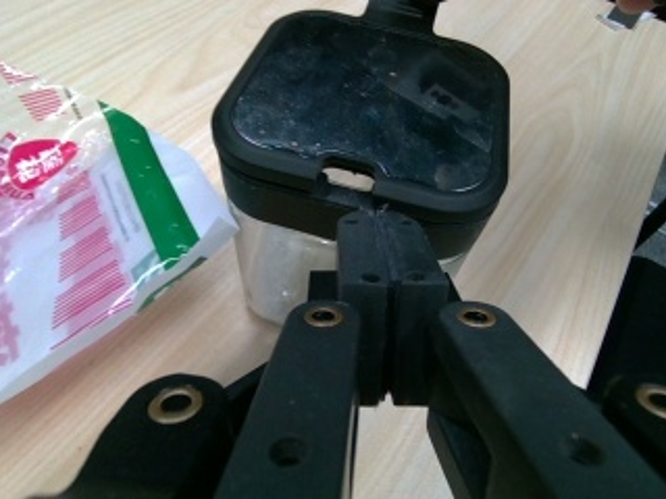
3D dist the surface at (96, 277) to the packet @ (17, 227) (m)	0.04
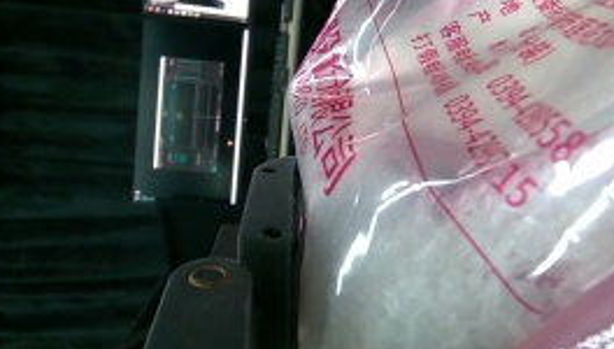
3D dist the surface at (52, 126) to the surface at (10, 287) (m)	0.74
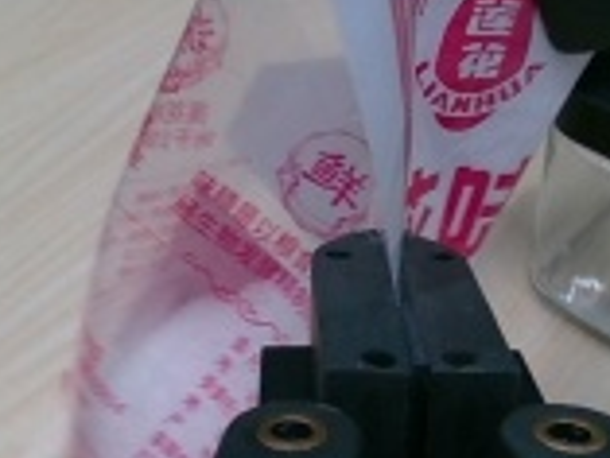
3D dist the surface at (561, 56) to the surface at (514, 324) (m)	0.14
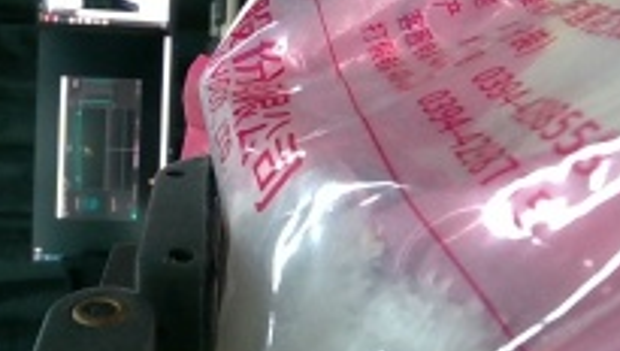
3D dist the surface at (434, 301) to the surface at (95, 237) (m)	1.82
